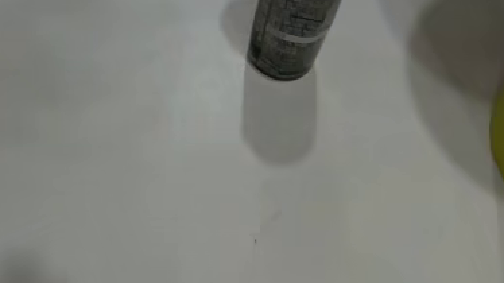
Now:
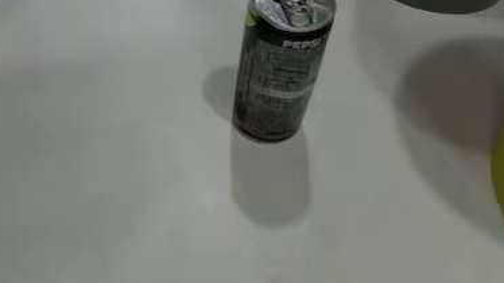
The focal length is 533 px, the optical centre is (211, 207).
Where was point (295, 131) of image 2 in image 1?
[307, 70]
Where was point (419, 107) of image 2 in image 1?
[431, 50]
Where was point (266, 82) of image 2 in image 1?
[281, 27]
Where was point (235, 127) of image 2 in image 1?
[249, 63]
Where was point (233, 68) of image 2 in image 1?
[253, 0]
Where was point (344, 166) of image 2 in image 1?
[350, 108]
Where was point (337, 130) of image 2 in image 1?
[347, 70]
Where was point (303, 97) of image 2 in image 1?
[317, 42]
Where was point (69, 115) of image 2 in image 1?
[89, 41]
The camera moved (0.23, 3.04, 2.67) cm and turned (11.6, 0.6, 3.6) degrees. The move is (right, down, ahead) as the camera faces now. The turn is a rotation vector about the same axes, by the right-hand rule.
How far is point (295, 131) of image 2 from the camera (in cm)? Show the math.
Match in image 1: (307, 70)
Lens distortion: small
Without the rotation = (307, 70) rotated by (-11.6, -0.6, -3.6) degrees = (293, 176)
Parallax in y = 176 - 131 = 45 px
Pixels from centre = 176 - 207 = -31 px
Depth = (focal length * move down - pixels from centre * move ahead) / parallax = (533 * 3.04 - (-31) * 2.67) / 45 = (1620.32 - (-82.77)) / 45 = 1703.09 / 45 = 37.8 cm
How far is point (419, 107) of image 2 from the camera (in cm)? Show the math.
Match in image 1: (431, 50)
Lens distortion: small
Without the rotation = (431, 50) rotated by (-11.6, -0.6, -3.6) degrees = (409, 150)
Parallax in y = 150 - 107 = 43 px
Pixels from centre = 150 - 207 = -57 px
Depth = (focal length * move down - pixels from centre * move ahead) / parallax = (533 * 3.04 - (-57) * 2.67) / 43 = (1620.32 - (-152.19)) / 43 = 1772.51 / 43 = 41.2 cm
